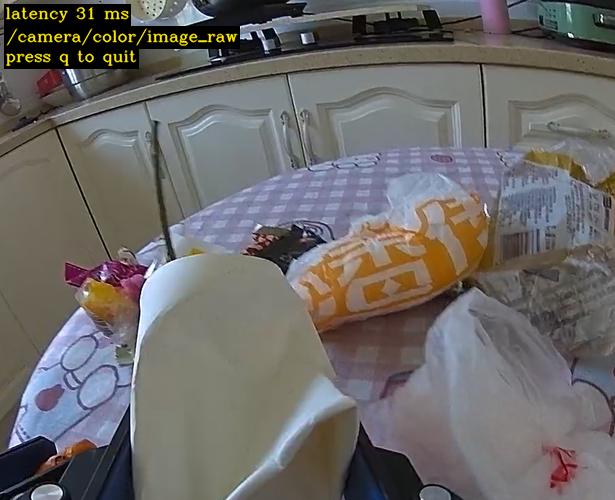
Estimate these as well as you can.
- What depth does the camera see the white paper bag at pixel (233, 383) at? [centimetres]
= 10.3
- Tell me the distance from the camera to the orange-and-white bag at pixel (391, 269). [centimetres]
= 21.4
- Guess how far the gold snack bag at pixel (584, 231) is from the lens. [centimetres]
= 20.2
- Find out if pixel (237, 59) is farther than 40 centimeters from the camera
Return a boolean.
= true
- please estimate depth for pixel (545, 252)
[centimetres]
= 20.6
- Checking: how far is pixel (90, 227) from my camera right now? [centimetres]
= 137.4
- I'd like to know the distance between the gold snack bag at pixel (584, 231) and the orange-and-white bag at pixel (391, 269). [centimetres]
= 11.7
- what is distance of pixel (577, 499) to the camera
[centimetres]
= 12.7
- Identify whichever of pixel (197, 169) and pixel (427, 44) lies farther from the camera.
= pixel (197, 169)
